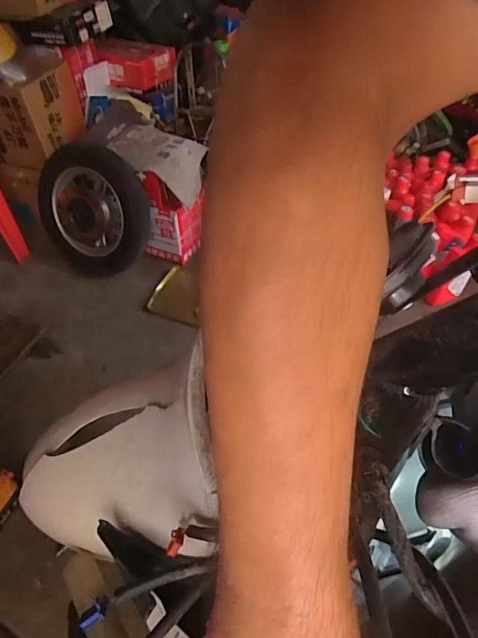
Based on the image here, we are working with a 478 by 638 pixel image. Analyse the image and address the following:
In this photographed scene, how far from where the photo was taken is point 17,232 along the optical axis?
1419mm

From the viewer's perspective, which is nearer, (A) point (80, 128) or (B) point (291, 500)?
(B) point (291, 500)

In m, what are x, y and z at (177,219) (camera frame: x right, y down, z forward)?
(-0.203, -0.327, 1.385)

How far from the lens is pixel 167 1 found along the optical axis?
183.4cm

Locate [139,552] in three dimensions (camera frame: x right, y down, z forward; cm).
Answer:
(-8.9, 21.1, 37.9)

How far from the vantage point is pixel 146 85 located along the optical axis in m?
1.748

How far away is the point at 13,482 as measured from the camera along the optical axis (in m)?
0.892

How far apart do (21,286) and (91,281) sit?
0.223m

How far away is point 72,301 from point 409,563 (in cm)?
129.1

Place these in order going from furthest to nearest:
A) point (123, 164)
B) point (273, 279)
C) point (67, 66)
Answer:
point (67, 66)
point (123, 164)
point (273, 279)

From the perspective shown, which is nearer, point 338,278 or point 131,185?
point 338,278

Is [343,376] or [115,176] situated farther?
[115,176]

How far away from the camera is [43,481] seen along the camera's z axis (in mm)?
457

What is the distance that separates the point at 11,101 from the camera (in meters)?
1.342

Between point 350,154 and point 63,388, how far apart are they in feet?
3.862

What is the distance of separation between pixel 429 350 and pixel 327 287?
94mm

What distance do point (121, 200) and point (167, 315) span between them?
0.426 metres

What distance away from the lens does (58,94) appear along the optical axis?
57.54 inches

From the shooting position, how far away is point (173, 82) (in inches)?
70.81

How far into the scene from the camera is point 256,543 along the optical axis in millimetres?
145

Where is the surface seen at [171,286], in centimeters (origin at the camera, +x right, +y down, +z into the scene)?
(-22.2, -10.8, 138.4)

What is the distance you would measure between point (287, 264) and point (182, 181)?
1.308 m

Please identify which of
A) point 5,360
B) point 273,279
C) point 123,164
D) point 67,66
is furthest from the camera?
point 67,66
